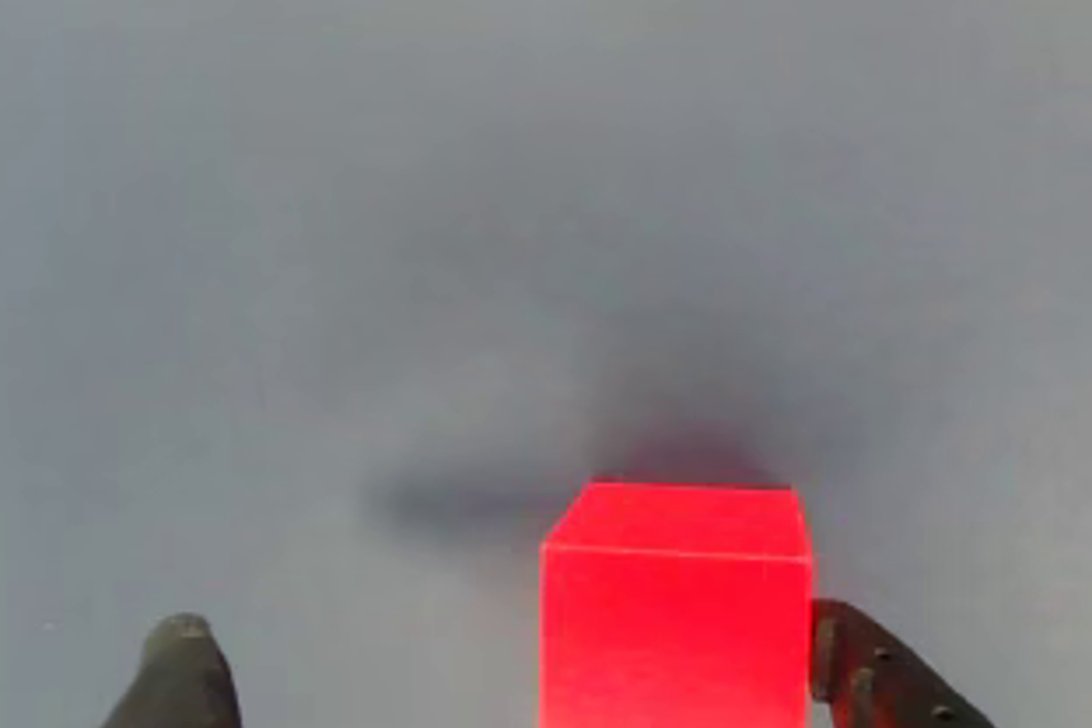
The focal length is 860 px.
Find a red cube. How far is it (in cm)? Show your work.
Position in the image: (673, 656)
Opposite edges: (541, 645), (810, 652)
Apparent size = √((810 - 541)² + (652 - 645)²) = 269 px
True size ≈ 3.6 cm
Distance from the camera = focal length · true size / apparent size = 860 · 3.6 / 269 = 11.5 cm
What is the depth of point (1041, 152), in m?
0.147
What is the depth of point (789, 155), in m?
0.147
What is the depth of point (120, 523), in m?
0.153
